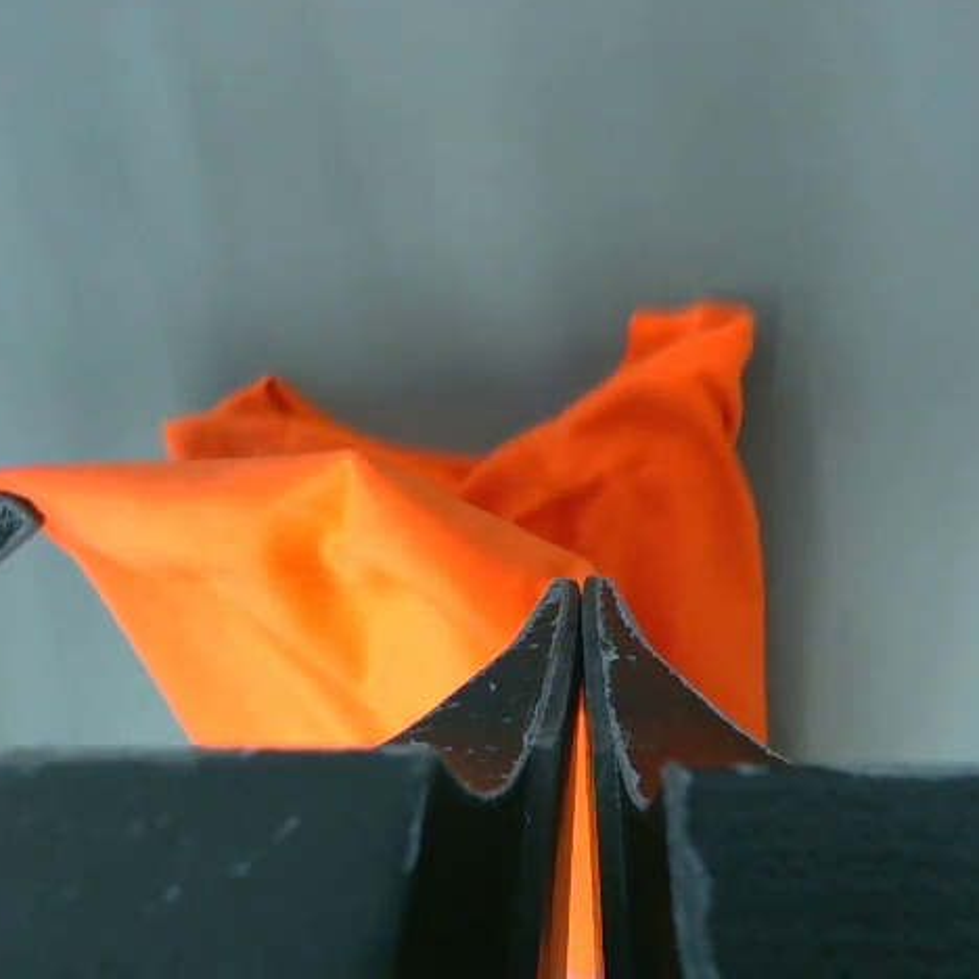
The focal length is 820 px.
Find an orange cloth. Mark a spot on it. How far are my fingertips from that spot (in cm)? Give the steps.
Where the fingertips would meet: pixel (581, 595), depth ≈ 14.9 cm
Orange cloth: pixel (306, 576), depth ≈ 22.6 cm
Ahead = object depth - fingertip depth = 22.6 - 14.9 = 7.7 cm
Right of the fingertips ≈ -7.8 cm
Down from the fingertips ≈ 0.5 cm
Straight-line distance = √(ahead² + right² + down²) = √(7.7² + (-7.8)² + 0.5²) = 11.0 cm
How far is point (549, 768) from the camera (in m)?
0.071
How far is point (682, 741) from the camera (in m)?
0.079
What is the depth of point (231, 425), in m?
0.312
